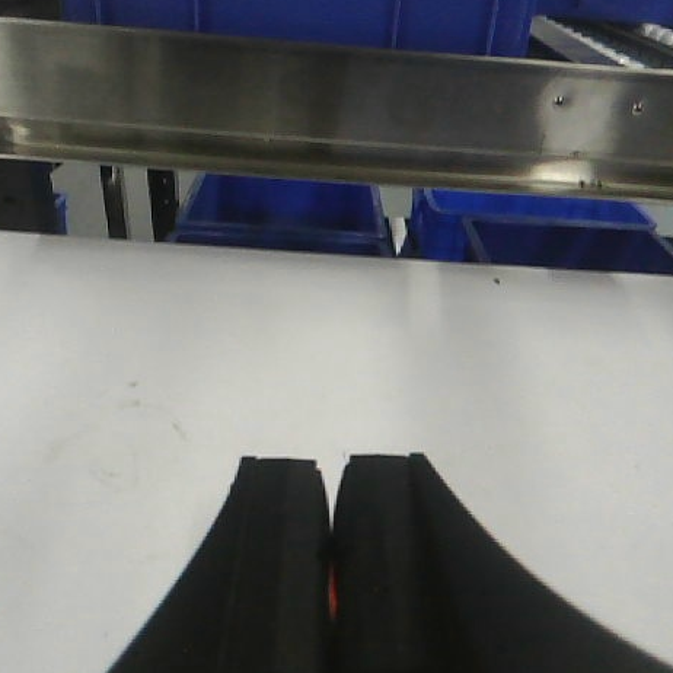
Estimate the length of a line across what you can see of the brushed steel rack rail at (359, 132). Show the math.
True size ≈ 9.5 cm
Endpoints: (356, 181), (366, 50)
Apparent size = √((366 − 356)² + (181 − 50)²) = 131 px
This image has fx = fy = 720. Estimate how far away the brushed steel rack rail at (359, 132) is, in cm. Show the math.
Distance = focal length × true size ÷ apparent size = 720 × 9.5 ÷ 131 = 52.2 cm
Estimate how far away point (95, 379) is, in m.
0.465
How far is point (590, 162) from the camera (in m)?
0.549
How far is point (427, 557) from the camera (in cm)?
8.9
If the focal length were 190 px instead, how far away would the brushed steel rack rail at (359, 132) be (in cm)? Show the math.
Distance = focal length × true size ÷ apparent size = 190 × 9.5 ÷ 131 = 13.8 cm
